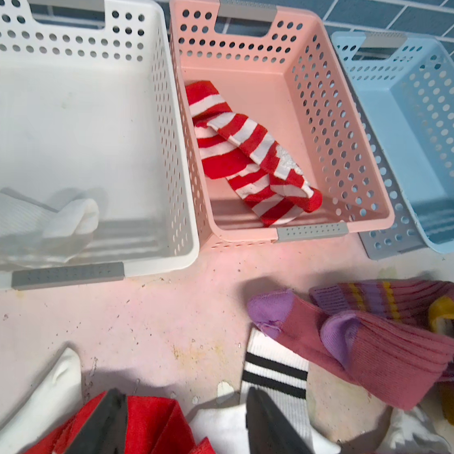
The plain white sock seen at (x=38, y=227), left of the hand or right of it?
left
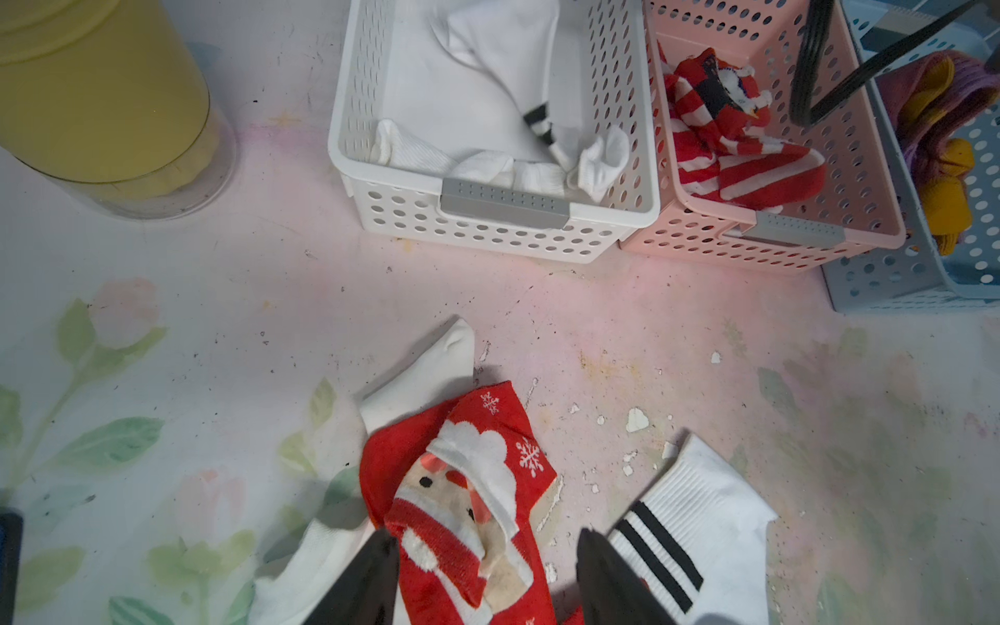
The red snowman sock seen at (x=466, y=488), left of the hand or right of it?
left
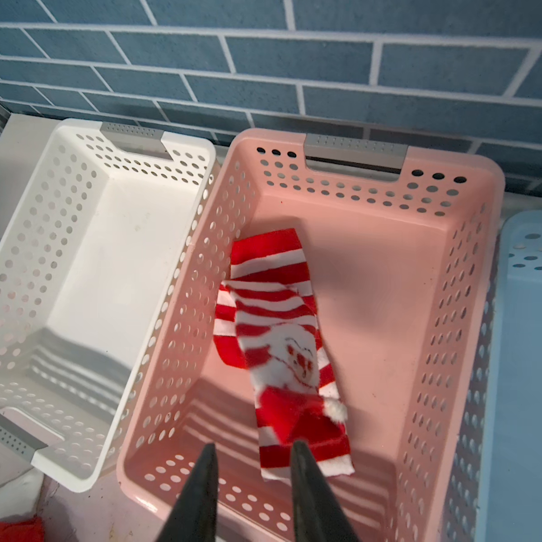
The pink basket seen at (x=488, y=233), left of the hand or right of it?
right
